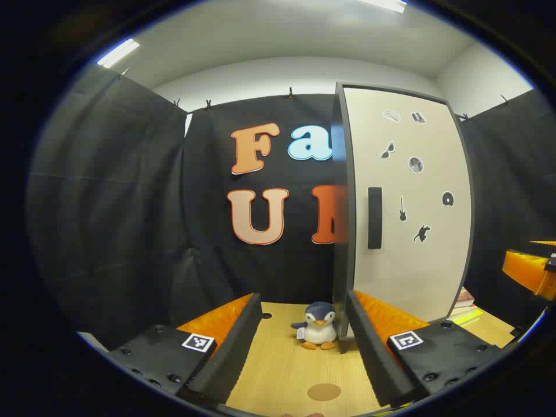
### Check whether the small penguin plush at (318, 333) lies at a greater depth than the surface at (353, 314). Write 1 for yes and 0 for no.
1

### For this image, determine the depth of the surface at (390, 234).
Around 37.1 centimetres.

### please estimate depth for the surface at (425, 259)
34.7 centimetres or so.

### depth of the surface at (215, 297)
Somewhere near 99.0 centimetres.

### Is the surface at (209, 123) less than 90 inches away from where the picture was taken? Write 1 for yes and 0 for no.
1

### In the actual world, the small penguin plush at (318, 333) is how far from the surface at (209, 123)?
My estimate is 137.9 centimetres.

